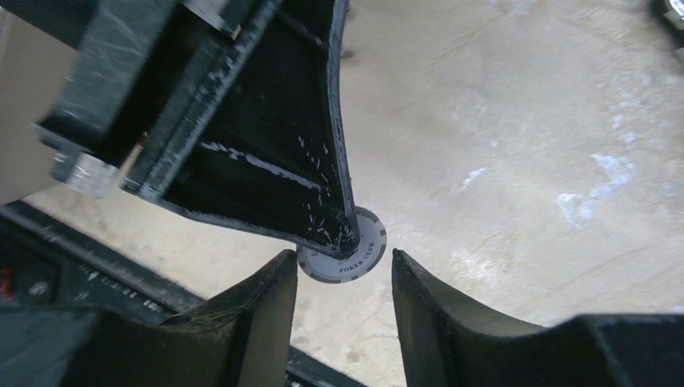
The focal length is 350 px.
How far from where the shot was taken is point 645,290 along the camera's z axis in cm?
27.2

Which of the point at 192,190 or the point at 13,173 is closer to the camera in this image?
the point at 192,190

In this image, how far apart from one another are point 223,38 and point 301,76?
23 millimetres

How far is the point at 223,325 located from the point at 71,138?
58 millimetres

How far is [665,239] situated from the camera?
0.259 m

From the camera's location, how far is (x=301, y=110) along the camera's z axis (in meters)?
0.106

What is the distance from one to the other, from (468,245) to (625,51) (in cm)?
17.5

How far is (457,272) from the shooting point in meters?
0.300

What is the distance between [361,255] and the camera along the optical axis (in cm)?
14.9

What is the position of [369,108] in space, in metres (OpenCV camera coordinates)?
(0.016, -0.072, 0.280)

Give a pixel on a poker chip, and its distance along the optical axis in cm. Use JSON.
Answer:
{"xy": [352, 261], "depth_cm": 14.9}

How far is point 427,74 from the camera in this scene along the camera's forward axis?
26.5cm

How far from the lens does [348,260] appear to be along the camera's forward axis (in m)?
0.149

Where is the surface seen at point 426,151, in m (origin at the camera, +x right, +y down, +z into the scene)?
(0.062, -0.038, 0.280)

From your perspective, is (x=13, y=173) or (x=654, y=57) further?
(x=13, y=173)

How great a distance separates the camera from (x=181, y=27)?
0.274 ft

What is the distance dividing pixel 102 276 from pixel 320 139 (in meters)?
0.399

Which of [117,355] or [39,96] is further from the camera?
[39,96]
